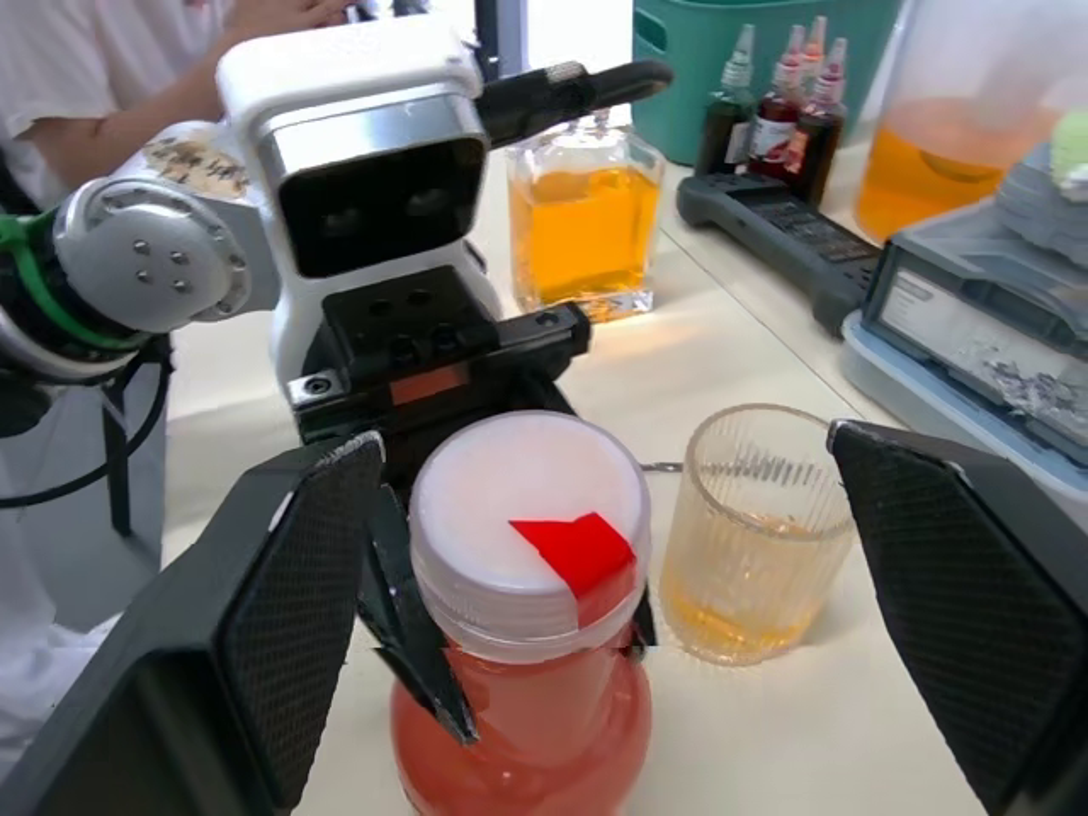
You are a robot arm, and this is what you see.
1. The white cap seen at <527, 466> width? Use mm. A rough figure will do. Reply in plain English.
A gripper closing on the white cap seen at <527, 466> needs an opening of about 32 mm.
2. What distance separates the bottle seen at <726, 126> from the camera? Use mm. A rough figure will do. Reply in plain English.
The distance from the camera to the bottle seen at <726, 126> is 557 mm.
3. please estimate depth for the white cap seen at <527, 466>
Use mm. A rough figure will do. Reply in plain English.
In this image, the depth of the white cap seen at <527, 466> is roughly 97 mm.
